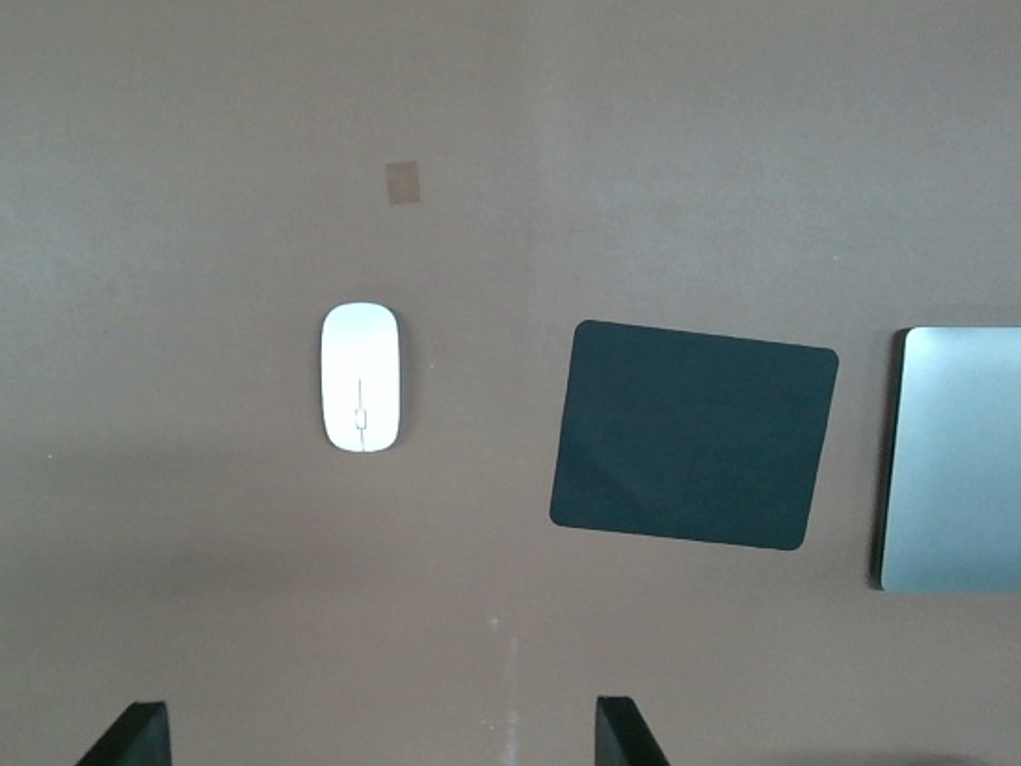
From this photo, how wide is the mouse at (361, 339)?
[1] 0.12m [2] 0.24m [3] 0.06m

3

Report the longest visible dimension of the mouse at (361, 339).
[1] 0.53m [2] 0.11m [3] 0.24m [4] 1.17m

2

